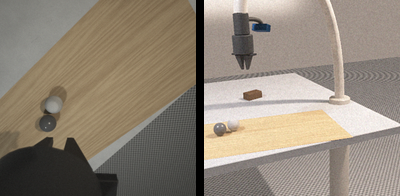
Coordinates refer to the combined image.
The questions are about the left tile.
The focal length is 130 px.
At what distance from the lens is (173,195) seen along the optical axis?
159.9cm

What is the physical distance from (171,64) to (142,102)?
0.354ft

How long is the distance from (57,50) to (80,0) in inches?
4.39

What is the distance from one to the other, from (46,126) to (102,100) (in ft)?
0.49

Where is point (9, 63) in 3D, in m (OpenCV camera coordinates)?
(-0.206, -0.081, 0.291)

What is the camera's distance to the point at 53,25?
28.2 centimetres

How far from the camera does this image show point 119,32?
0.30m

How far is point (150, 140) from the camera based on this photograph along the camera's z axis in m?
1.35

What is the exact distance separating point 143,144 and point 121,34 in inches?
49.78

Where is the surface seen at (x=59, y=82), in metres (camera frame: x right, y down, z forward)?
(-0.095, -0.037, 0.318)

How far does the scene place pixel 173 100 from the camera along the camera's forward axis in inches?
14.43

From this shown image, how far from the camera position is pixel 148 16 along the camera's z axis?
0.990 feet

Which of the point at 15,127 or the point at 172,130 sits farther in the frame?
the point at 172,130

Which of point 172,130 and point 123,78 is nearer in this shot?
point 123,78

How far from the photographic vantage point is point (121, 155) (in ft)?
4.49

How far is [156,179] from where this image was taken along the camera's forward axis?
1.50 metres

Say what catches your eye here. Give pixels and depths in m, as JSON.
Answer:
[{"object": "ball", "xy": [53, 104], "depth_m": 0.289}]
